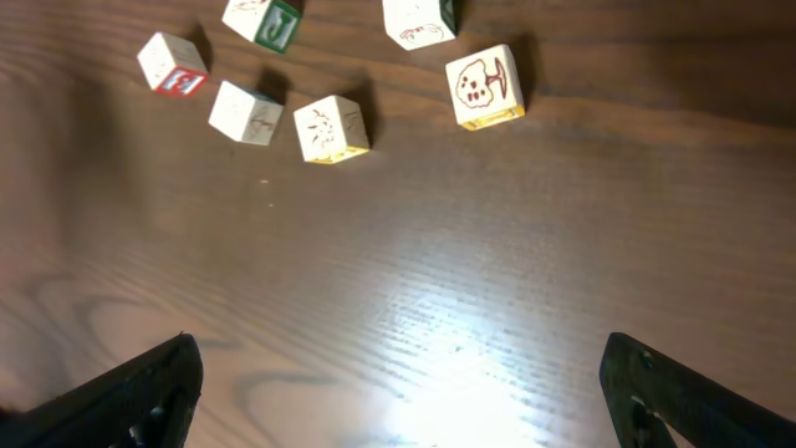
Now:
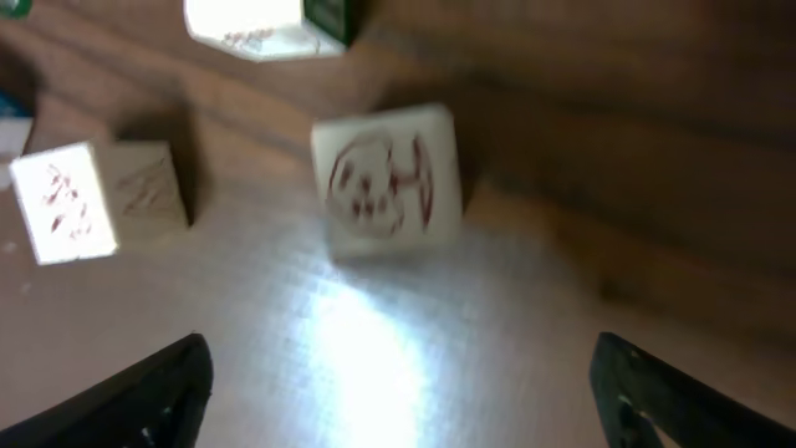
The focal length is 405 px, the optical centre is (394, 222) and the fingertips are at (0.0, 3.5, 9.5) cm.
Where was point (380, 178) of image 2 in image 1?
[481, 79]
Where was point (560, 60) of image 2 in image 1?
[566, 21]
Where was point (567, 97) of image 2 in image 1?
[573, 39]
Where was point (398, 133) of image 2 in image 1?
[487, 58]
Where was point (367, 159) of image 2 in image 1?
[474, 72]
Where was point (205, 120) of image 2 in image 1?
[379, 88]
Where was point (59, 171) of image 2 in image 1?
[318, 112]
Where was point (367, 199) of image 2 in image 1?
[475, 91]
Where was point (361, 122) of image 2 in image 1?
[468, 56]
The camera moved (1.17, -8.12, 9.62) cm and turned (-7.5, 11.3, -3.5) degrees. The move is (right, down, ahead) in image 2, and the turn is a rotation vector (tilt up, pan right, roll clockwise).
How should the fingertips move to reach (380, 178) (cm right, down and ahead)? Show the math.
Same point in image 1: (481, 79)
Lens distortion: small
Corrected for the turn = (481, 79) rotated by (7.5, -11.3, 3.5) degrees = (413, 24)
Parallax in y = 24 − 178 = -154 px
Pixels from centre = 24 − 222 = -198 px
Depth = (focal length × move down − pixels from centre × move ahead) ÷ parallax = (405 × (-8.12) − (-198) × 9.62) ÷ (-154) = (-3288.6 − (-1904.76)) ÷ (-154) = -1383.84 ÷ (-154) = 9.0 cm
Right of the camera = (x − centre x) × depth ÷ focal length = (380 − 394) × 9.0 ÷ 405 = -0.3 cm
Down from the camera = (y − centre y) × depth ÷ focal length = (178 − 222) × 9.0 ÷ 405 = -1.0 cm
From the fingertips = (right, down, depth) − fingertips = (-0.3, -1.0, 9.0) − (0.0, 3.5, 9.5) = (-0.3, -4.5, -0.5) cm
If I closed now, would that point be between the fingertips? no
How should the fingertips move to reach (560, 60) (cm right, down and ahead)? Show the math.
Same point in image 1: (566, 21)
Lens distortion: small
Corrected for the turn = (566, 21) rotated by (7.5, -11.3, 3.5) degrees = (500, -25)
Parallax in y = -25 − 60 = -85 px
Pixels from centre = -25 − 222 = -247 px
Depth = (focal length × move down − pixels from centre × move ahead) ÷ parallax = (405 × (-8.12) − (-247) × 9.62) ÷ (-85) = (-3288.6 − (-2376.14)) ÷ (-85) = -912.46 ÷ (-85) = 10.7 cm
Right of the camera = (x − centre x) × depth ÷ focal length = (560 − 394) × 10.7 ÷ 405 = 4.4 cm
Down from the camera = (y − centre y) × depth ÷ focal length = (60 − 222) × 10.7 ÷ 405 = -4.3 cm
From the fingertips = (right, down, depth) − fingertips = (4.4, -4.3, 10.7) − (0.0, 3.5, 9.5) = (4.4, -7.8, 1.2) cm
If I closed now, would that point be between the fingertips? no
